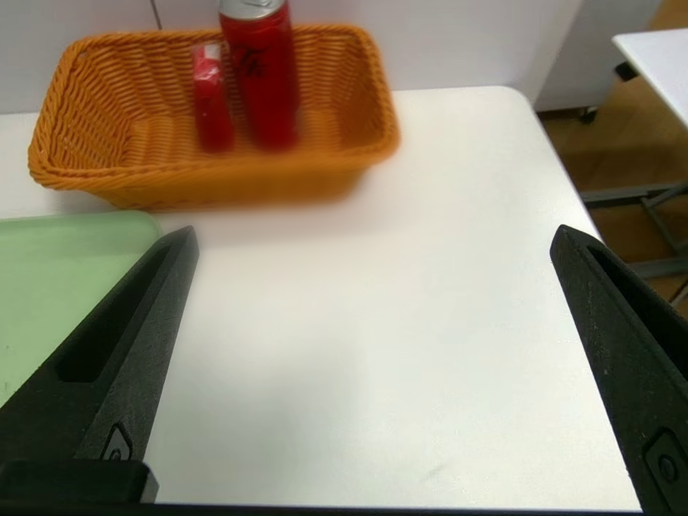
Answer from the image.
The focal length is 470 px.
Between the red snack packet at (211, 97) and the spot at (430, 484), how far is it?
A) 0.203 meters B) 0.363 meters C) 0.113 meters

B) 0.363 meters

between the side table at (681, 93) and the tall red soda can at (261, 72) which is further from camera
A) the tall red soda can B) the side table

B) the side table

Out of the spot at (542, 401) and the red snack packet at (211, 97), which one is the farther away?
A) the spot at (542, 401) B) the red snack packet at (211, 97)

B) the red snack packet at (211, 97)

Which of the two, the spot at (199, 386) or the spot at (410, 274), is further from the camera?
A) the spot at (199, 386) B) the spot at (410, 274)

B) the spot at (410, 274)

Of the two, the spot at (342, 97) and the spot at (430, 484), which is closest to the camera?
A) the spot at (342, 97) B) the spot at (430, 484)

B) the spot at (430, 484)

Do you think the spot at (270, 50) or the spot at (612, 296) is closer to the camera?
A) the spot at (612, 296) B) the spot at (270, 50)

A) the spot at (612, 296)

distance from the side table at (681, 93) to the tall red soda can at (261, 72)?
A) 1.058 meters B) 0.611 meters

A) 1.058 meters

